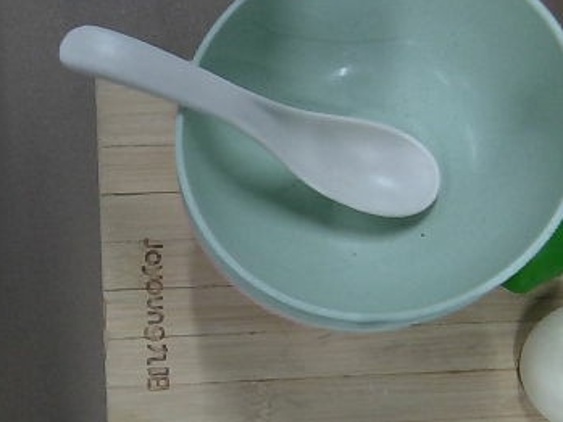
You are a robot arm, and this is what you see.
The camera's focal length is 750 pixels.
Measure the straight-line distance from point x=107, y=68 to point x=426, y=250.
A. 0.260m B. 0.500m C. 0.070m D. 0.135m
D.
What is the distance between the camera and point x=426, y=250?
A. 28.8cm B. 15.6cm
A.
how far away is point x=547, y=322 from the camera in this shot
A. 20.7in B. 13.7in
B.
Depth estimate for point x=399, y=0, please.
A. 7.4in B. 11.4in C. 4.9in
B.
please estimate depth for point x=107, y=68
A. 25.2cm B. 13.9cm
A.
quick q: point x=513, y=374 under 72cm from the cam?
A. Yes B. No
A.
